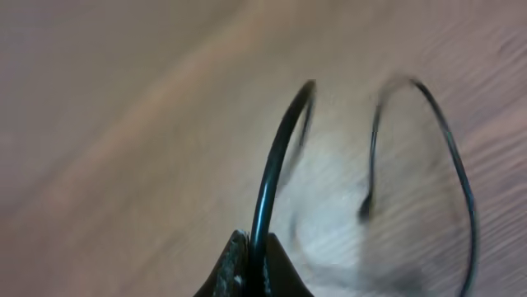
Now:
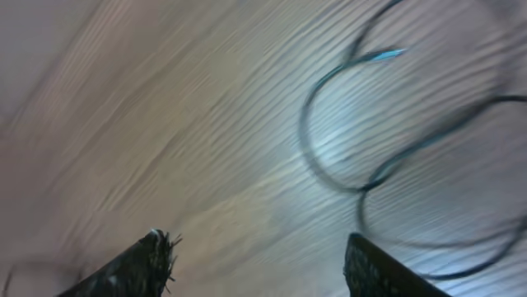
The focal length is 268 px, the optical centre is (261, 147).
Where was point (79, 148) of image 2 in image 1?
[71, 243]
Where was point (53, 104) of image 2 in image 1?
[54, 197]
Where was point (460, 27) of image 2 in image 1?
[421, 150]
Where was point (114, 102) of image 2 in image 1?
[116, 199]
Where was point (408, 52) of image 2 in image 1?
[382, 168]
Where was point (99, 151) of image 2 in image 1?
[91, 247]
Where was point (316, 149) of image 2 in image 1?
[307, 254]
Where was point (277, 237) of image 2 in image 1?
out of view
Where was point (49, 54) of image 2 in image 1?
[63, 152]
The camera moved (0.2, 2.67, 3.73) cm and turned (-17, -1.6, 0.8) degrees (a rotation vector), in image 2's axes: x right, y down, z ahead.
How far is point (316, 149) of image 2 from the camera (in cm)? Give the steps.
In image 1: (307, 254)
Lens distortion: small
Corrected for the turn = (307, 254) rotated by (17, 1.6, -0.8) degrees = (312, 169)
Shift in y = 169 - 149 = 20 px
Pixels from centre = 169 - 147 = 22 px
Depth = (focal length * move down - pixels from centre * move ahead) / shift = (268 * 2.67 - 22 * 3.73) / 20 = (715.56 - 82.06) / 20 = 633.5 / 20 = 31.7 cm
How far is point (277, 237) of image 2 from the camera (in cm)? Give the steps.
In image 1: out of view, so can't triangulate
Depth ≈ 34.7 cm
